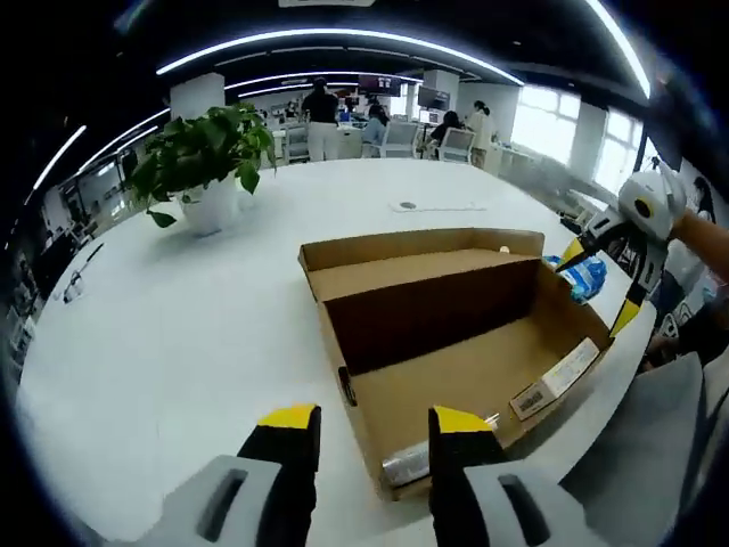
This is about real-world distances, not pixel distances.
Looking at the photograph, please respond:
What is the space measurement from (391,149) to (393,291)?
2690 mm

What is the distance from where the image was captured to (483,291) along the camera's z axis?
0.26 meters

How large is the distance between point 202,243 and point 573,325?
679 mm

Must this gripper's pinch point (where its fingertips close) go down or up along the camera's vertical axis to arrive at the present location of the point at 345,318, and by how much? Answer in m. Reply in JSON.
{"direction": "up", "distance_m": 0.032}

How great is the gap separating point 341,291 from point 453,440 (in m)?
0.15

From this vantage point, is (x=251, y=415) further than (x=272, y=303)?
No

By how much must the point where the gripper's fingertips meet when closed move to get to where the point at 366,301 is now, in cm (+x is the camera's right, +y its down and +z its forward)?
(-0.5, -4.7, 8.0)

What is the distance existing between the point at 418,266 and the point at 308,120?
2755 mm

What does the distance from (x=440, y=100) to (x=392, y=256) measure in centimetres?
368.1

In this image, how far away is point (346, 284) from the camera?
229mm

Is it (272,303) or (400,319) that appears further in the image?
(272,303)

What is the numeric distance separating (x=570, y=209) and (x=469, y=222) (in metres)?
2.65

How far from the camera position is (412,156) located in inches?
97.02

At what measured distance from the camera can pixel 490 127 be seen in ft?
8.30

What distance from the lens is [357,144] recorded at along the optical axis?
262.3 cm

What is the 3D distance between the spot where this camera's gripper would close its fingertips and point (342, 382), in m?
0.03

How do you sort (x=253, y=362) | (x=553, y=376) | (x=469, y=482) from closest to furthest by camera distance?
(x=469, y=482)
(x=553, y=376)
(x=253, y=362)

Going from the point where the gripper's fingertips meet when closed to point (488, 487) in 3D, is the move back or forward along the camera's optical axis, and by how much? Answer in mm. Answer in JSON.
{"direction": "back", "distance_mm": 77}

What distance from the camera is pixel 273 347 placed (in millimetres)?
255

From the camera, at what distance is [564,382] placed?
0.530 ft

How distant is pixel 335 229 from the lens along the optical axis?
454 mm

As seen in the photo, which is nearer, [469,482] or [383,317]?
[469,482]

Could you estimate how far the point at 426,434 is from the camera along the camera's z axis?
190mm

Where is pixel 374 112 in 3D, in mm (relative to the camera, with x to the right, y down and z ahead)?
(-13, -2165, 2202)

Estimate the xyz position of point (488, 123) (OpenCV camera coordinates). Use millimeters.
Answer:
(1611, -2476, 2481)

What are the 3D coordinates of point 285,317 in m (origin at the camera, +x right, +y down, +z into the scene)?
(-0.114, 0.026, 0.289)

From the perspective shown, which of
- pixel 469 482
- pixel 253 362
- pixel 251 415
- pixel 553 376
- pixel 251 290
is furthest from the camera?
pixel 251 290
